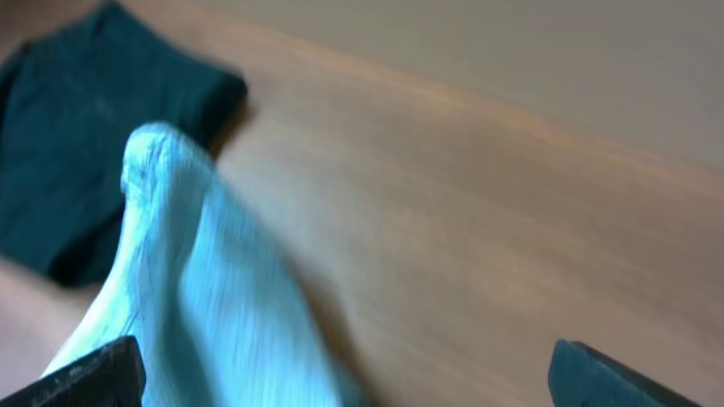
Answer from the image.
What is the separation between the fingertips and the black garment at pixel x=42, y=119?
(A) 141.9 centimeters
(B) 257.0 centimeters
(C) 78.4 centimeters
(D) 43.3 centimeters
D
